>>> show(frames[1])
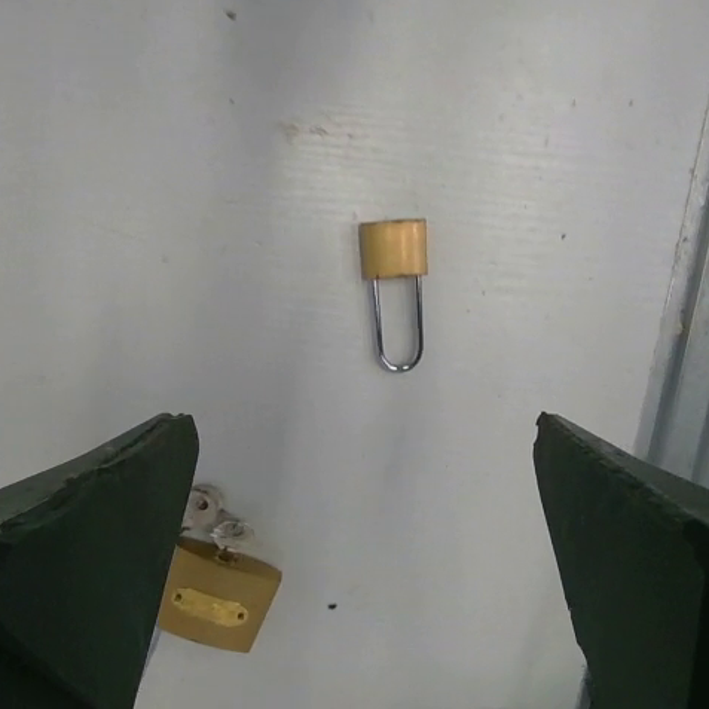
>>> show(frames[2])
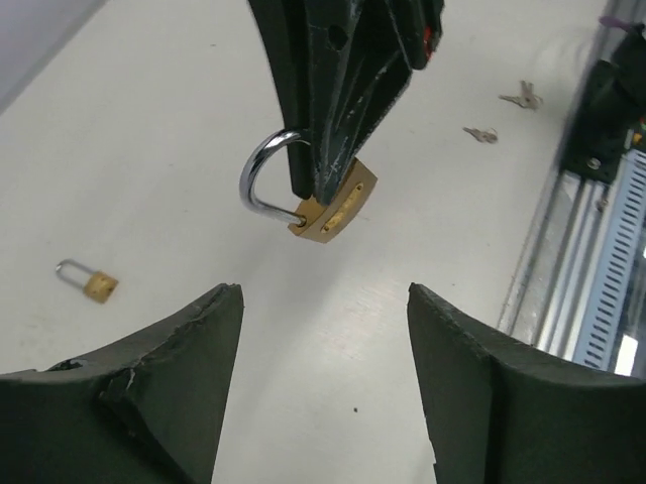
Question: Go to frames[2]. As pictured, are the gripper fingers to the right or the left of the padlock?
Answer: right

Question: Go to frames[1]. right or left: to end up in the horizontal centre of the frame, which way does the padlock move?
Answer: right

